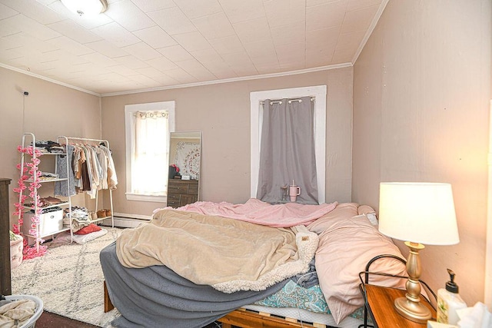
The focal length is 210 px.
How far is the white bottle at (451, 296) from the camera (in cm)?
71.2
